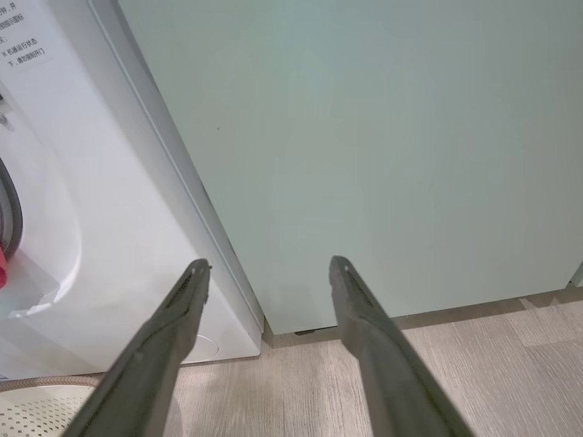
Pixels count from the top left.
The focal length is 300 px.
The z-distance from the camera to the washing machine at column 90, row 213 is 10.4 in.
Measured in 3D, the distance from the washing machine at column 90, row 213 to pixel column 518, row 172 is 15.7 in.
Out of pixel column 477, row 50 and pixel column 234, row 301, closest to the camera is pixel column 477, row 50.
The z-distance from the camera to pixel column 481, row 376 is 17.1 in.
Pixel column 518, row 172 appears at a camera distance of 11.1 in.
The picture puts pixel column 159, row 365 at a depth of 2.5 in.
